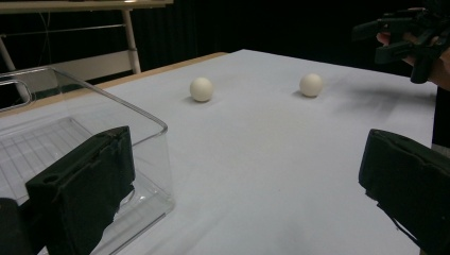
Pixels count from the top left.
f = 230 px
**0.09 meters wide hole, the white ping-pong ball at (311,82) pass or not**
yes

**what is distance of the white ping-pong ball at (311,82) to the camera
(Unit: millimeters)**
395 millimeters

